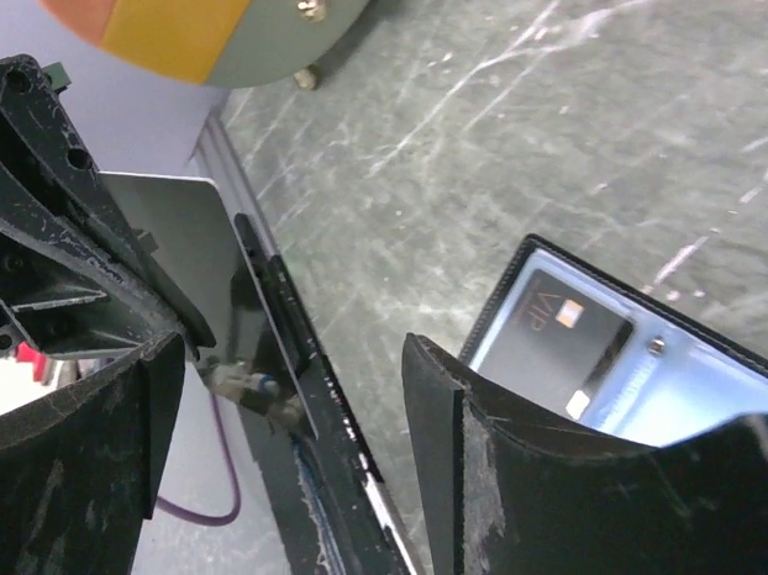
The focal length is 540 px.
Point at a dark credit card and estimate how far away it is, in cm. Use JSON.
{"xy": [559, 341], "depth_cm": 23.9}
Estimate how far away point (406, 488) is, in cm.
31.7
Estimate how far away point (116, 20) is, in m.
0.366
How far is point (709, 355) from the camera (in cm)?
19.4
